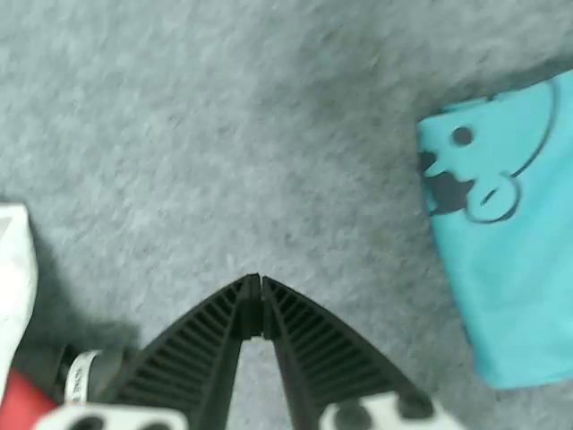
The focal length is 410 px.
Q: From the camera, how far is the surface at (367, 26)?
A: 187 mm.
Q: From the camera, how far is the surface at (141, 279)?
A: 224 mm.
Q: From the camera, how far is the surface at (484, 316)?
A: 205 mm.
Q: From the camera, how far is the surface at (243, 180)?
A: 208 mm.
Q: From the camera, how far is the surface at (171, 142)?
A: 205 mm.
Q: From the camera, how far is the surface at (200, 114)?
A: 200 mm.
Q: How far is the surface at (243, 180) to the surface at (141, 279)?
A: 80 mm.
